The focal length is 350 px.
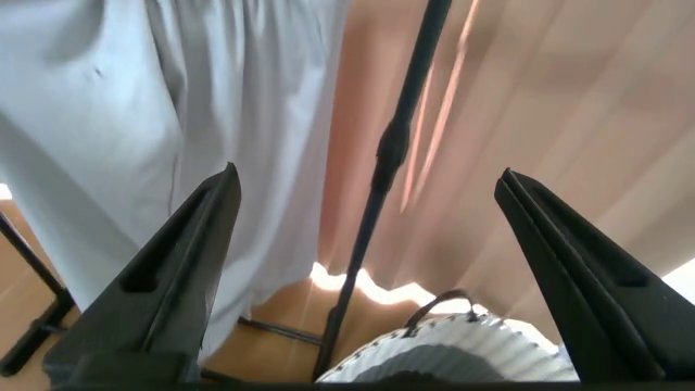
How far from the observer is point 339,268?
1135 millimetres

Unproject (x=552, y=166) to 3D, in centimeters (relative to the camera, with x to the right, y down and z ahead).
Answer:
(44.8, -6.7, 76.0)

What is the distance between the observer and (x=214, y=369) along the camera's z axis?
2.877 ft

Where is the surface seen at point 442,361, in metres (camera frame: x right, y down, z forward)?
(0.212, 0.358, 0.769)

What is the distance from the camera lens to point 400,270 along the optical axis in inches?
44.11

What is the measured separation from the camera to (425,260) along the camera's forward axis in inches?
41.60

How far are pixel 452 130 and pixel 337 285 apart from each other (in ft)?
1.98

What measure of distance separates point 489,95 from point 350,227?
0.54 meters

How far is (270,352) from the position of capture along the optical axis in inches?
36.34

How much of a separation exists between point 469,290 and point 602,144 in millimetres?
576

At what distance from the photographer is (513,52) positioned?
2.042 feet

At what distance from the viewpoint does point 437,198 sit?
0.91 metres

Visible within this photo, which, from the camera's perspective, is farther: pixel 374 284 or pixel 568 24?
pixel 374 284

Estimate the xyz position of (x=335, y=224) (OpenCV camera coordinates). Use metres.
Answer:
(-0.032, 0.079, 1.046)

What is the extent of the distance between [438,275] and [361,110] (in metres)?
0.60

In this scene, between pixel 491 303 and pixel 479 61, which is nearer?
pixel 479 61

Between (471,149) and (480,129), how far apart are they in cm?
5.3

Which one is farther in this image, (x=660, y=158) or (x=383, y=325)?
(x=383, y=325)

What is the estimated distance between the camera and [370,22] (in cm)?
62.3

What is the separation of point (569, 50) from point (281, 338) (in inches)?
36.22

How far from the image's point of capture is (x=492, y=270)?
3.317 feet
